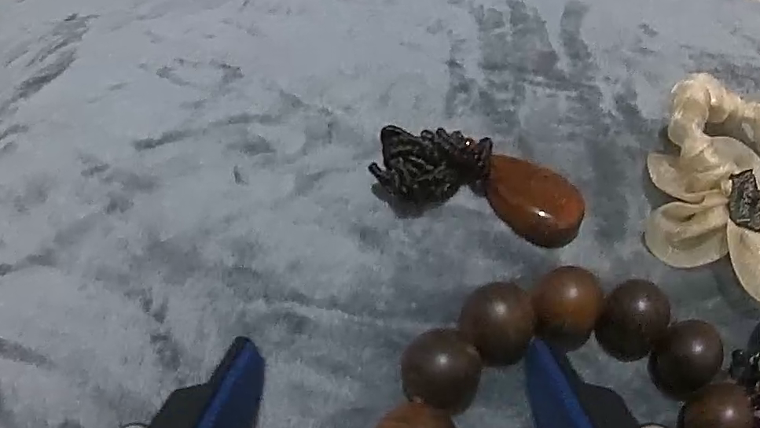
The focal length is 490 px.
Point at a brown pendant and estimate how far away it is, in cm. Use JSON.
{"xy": [540, 205], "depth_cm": 13.8}
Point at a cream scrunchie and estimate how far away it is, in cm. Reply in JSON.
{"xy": [693, 230], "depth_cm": 12.6}
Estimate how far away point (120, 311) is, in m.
0.128
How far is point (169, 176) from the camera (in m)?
0.161
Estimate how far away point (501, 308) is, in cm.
11.3
